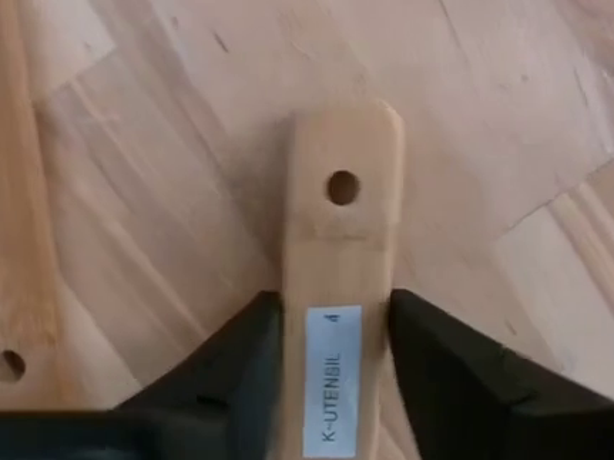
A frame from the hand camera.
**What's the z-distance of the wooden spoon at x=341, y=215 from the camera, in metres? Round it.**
0.09 m

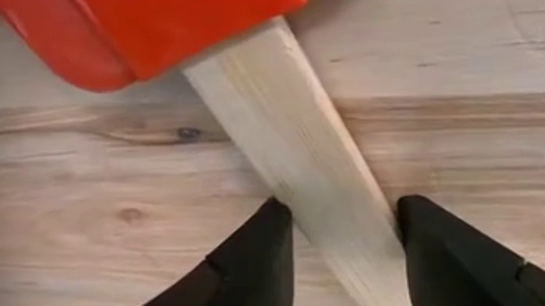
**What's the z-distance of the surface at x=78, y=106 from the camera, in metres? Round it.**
0.09 m

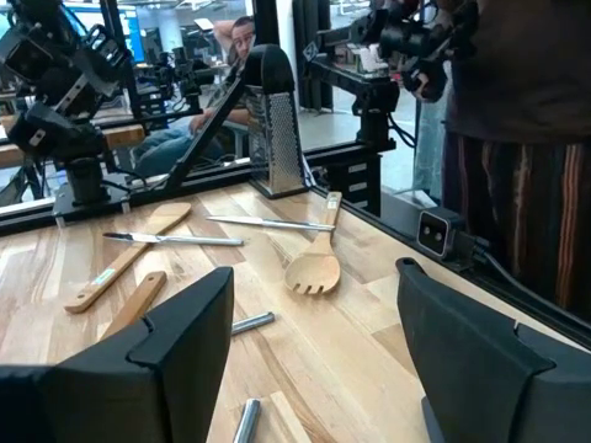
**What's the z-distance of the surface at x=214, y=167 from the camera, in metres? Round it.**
0.83 m

